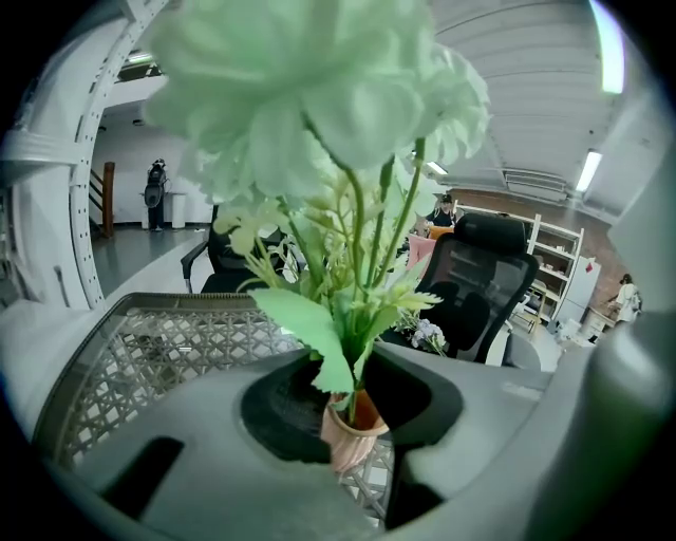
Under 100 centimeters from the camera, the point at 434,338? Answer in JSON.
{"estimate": true}
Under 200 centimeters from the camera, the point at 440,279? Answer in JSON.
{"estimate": true}
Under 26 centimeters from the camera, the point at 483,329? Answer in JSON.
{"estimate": false}
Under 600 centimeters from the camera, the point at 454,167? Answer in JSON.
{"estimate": true}
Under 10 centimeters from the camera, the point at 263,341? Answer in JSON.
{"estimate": false}
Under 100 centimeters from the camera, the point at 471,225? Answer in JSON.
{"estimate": true}
